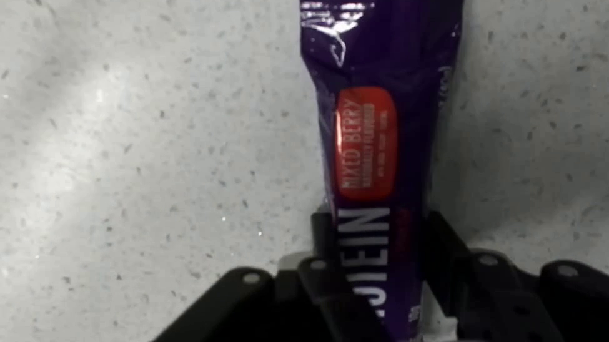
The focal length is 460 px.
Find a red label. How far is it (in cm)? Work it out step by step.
Position in the image: (366, 152)
Edge pixels: (365, 200), (367, 87)
Size in the image = sqrt((367 - 365)^2 + (200 - 87)^2) = 113 px
True size ≈ 3.5 cm
Distance from the camera = focal length * true size / size in the image = 460 * 3.5 / 113 = 14.2 cm
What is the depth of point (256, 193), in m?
0.169
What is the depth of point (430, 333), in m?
0.188
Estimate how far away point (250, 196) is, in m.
0.169
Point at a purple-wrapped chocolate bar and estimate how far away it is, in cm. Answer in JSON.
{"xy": [380, 21], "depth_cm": 12.4}
